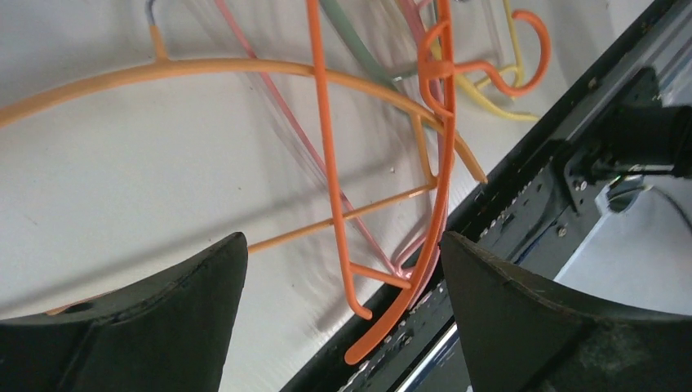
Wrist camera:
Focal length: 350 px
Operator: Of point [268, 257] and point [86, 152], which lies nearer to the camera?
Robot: point [86, 152]
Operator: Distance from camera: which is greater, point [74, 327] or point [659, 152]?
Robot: point [659, 152]
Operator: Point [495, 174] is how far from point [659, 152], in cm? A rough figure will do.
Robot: 16
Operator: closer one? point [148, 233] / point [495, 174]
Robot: point [148, 233]
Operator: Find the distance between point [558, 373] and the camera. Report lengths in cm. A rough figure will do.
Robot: 7
